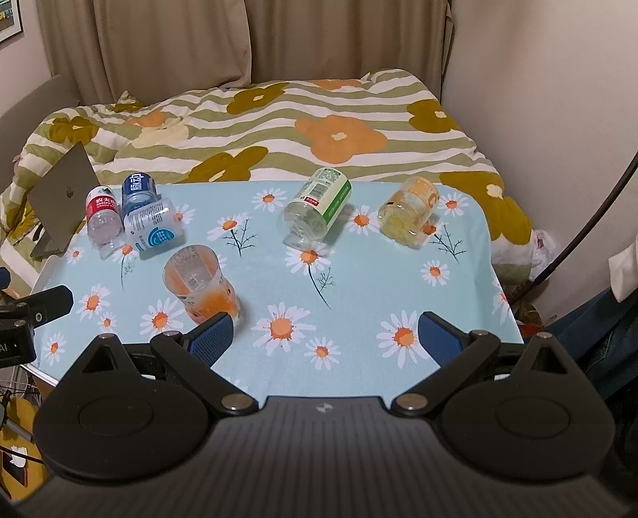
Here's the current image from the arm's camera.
With point 369,169 set to zero depth, point 311,82 sits at 40.7 centimetres.
Measured point to point, point 232,190 and point 311,82 are 97.1 centimetres apart.
When point 570,228 and point 232,190 are compared by camera distance, the farther is point 570,228.
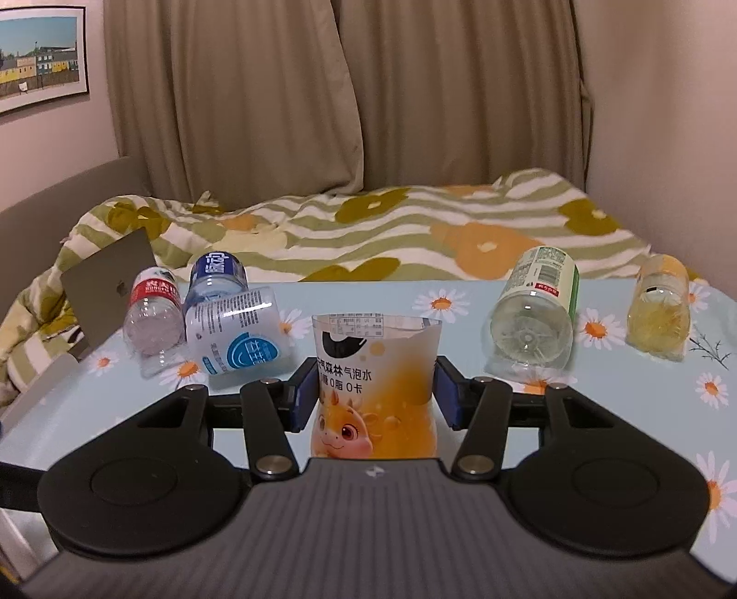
With point 358,525 set to zero depth, point 559,115 sits at 108.9 centimetres.
Measured point to point, point 358,525 and point 559,115 are 152.2 centimetres apart.
When point 400,56 and point 614,382 are compared by camera distance, the farther is point 400,56.
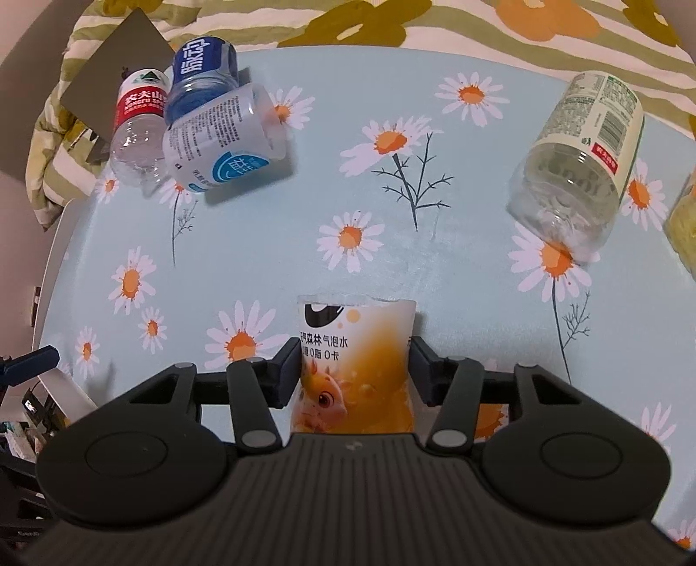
Measured point to point, point 527,401 and point 544,254 are 13.0 centimetres apart.
When point 527,401 and point 544,254 are compared by camera distance, the farther is point 544,254.
